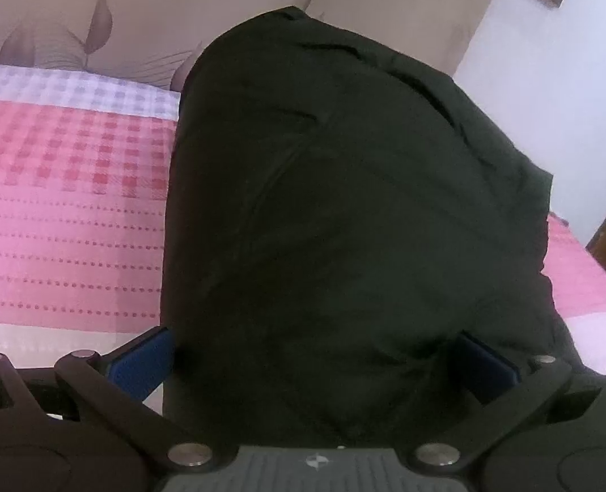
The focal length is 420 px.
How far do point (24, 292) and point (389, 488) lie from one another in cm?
23.5

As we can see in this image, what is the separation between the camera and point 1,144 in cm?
29.7

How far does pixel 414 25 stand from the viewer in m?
0.47

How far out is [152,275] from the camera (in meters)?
0.26

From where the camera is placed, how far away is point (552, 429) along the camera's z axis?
61 mm

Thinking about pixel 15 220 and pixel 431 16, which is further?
pixel 431 16

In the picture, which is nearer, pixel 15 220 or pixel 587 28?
pixel 15 220

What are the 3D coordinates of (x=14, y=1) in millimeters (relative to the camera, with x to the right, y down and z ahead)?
(-364, -300, 369)

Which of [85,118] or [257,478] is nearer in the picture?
[257,478]

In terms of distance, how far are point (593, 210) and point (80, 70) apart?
3.362 feet

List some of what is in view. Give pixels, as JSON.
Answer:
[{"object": "bulky black garment", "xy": [350, 205]}]

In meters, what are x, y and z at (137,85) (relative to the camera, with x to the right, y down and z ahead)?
(-0.204, -0.195, 0.465)

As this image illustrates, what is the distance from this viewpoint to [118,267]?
256 mm

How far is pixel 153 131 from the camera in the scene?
402mm

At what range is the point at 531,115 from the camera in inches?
24.62

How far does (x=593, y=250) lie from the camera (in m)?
0.88

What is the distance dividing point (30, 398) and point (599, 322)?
1.826ft

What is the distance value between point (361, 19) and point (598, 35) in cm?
47.2
